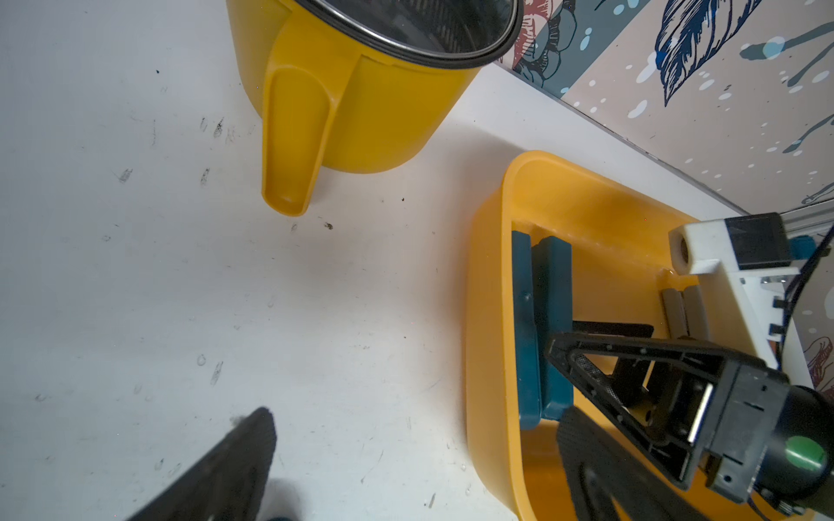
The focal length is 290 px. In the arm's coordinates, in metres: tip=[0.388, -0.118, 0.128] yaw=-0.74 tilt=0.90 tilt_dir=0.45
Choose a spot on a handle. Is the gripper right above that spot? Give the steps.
Handle: at (314, 57)
Going straight down, the gripper lands at: (342, 394)
Offset right in the image ≈ -0.045 m
Offset up in the image ≈ 0.122 m
Image right, in the arm's axes = (cos(yaw), sin(yaw)) = (cos(-0.74), sin(-0.74)) = (0.738, -0.674)
Image up, in the arm's axes = (-sin(yaw), cos(yaw)) = (0.674, 0.738)
Move = offset right × image right + offset up × image up = -0.045 × (0.738, -0.674) + 0.122 × (0.674, 0.738) = (0.049, 0.120) m
New position = tip + move = (0.388, -0.118) + (0.049, 0.120) = (0.437, 0.002) m
Length of the move = √(0.049² + 0.120²) = 0.130 m
Lined up (within 0.02 m)? 0.130 ≥ 0.02, so no
